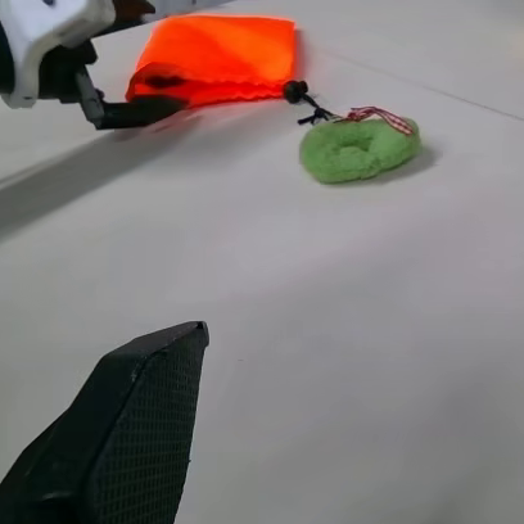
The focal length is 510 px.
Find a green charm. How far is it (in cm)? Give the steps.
Location: (338, 150)
Edges: (300, 154), (421, 147)
Apparent size = √((421 − 300)² + (154 − 147)²) = 121 px
Physical size ≈ 7.3 cm
Depth = focal length × physical size / apparent size = 510 × 7.3 / 121 = 30.8 cm
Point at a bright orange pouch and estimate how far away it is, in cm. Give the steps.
Location: (202, 61)
Edges: (139, 61), (294, 61)
Apparent size = 294 − 139 = 155 px
Physical size ≈ 12.6 cm
Depth = focal length × physical size / apparent size = 510 × 12.6 / 155 = 41.5 cm
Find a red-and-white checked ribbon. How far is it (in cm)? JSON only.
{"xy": [358, 114], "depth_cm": 32.2}
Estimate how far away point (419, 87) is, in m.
0.400
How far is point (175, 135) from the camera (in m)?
0.377
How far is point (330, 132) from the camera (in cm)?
31.1
